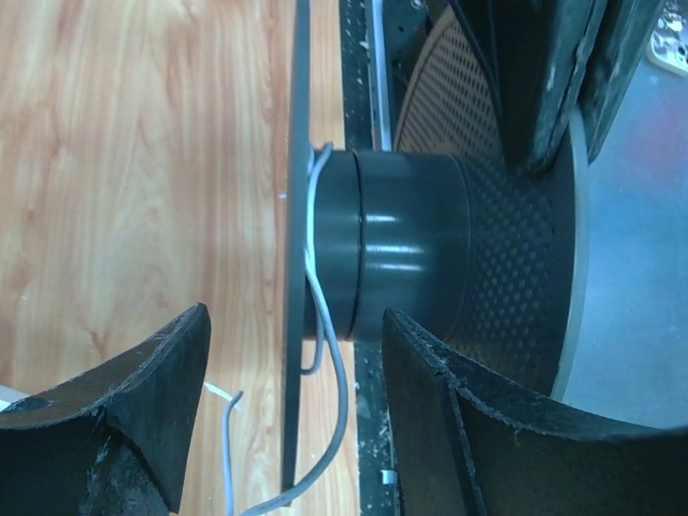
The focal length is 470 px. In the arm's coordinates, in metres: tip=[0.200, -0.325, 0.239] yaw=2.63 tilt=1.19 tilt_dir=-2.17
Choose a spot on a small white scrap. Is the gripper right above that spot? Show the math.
Small white scrap: pixel (221, 392)
Going straight down, the gripper lands at: (228, 364)
Offset right in the image ≈ -0.004 m
Offset up in the image ≈ -0.022 m
Image right, in the arm's axes = (cos(yaw), sin(yaw)) = (cos(2.63), sin(2.63)) = (-0.872, 0.490)
Image up, in the arm's axes = (-sin(yaw), cos(yaw)) = (-0.490, -0.872)
Move = offset right * image right + offset up * image up = -0.004 * (-0.872, 0.490) + (-0.022) * (-0.490, -0.872) = (0.014, 0.017) m
Target = tip + move = (0.200, -0.325) + (0.014, 0.017) = (0.214, -0.308) m
Length of the move = sqrt(0.014^2 + 0.017^2) = 0.022 m
Lined up (within 0.02 m)? 0.022 >= 0.02, so no
